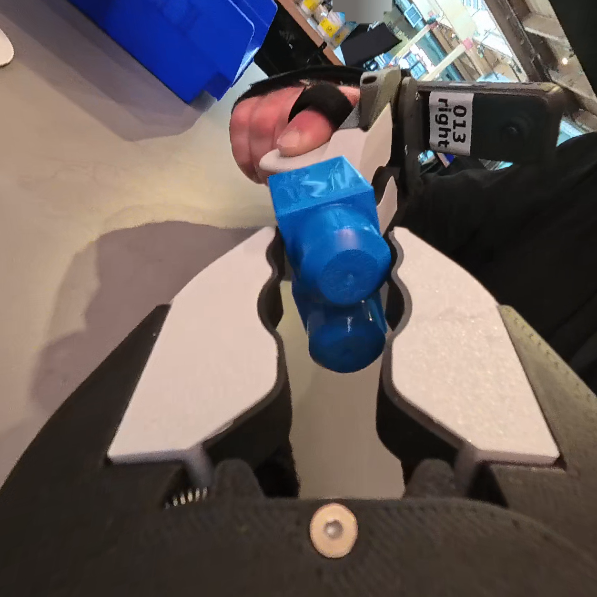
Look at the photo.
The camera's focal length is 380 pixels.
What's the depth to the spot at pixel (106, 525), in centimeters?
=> 5.9
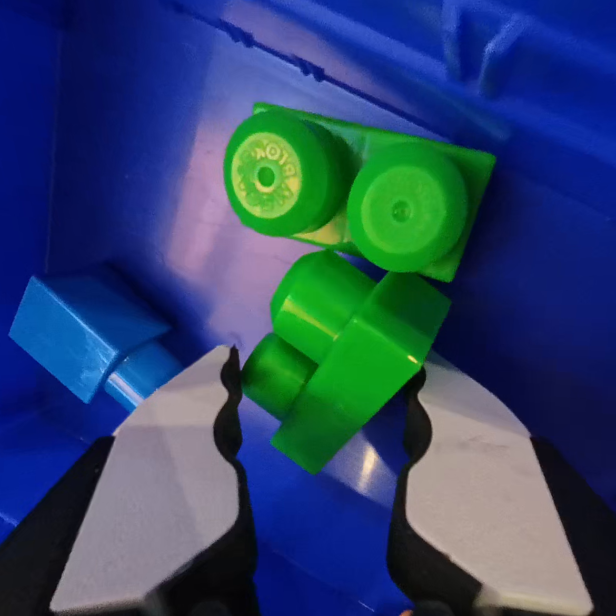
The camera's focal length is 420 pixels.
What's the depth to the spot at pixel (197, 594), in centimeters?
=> 6.0
